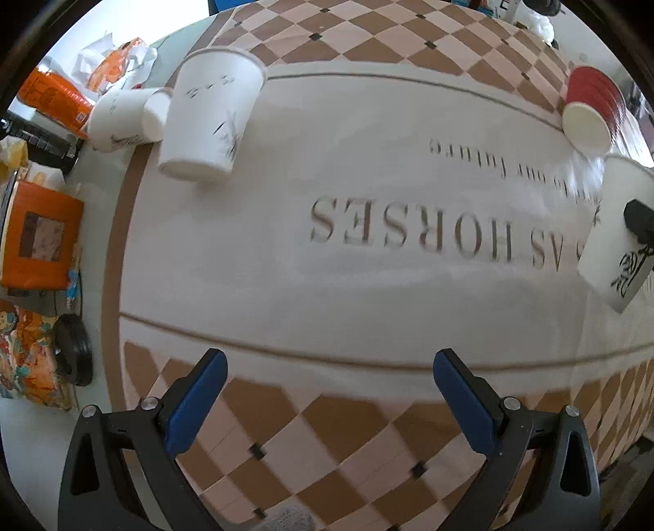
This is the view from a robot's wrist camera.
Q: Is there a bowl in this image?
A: no
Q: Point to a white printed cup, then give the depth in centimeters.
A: <213, 114>, 11.9 centimetres
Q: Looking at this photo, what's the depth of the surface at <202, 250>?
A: 16.4 centimetres
